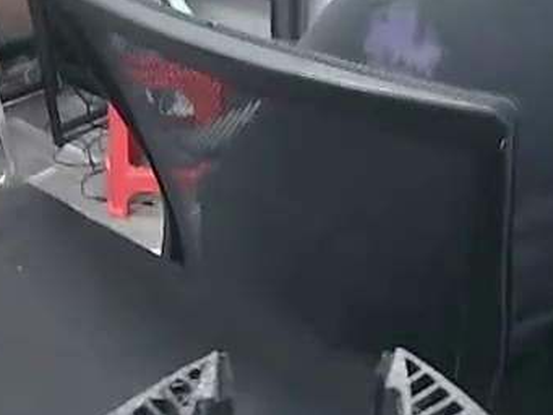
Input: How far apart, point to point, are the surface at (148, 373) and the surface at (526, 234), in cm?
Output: roughly 36.9 cm
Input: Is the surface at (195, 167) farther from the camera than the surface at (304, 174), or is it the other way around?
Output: the surface at (195, 167)
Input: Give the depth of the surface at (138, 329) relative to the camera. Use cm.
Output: roughly 51.5 cm
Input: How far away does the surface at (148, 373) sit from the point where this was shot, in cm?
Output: roughly 48.3 cm
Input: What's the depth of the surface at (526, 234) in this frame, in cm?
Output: roughly 66.3 cm
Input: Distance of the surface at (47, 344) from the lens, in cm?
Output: roughly 50.5 cm
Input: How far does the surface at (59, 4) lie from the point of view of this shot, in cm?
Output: roughly 56.2 cm
